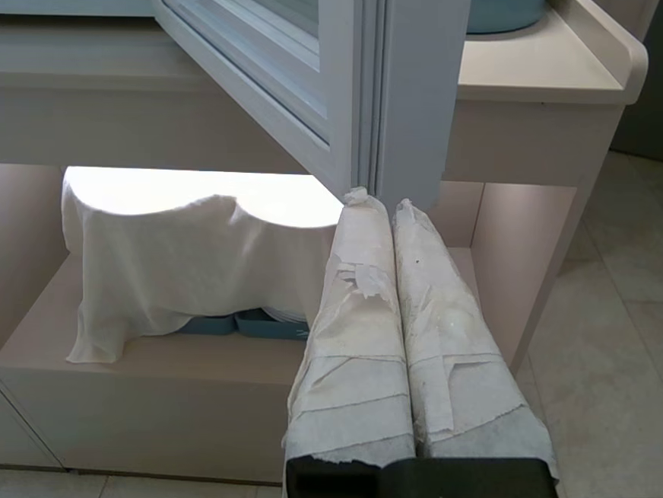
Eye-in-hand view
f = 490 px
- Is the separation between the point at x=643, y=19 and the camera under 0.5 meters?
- no
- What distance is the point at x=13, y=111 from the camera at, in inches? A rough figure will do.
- approximately 19 inches
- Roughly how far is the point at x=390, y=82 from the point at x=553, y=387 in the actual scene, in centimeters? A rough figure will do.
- approximately 119 centimeters
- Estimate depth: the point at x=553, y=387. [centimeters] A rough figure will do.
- approximately 119 centimeters
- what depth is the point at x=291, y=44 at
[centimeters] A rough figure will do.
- approximately 27 centimeters
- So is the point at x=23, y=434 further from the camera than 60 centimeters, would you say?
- yes
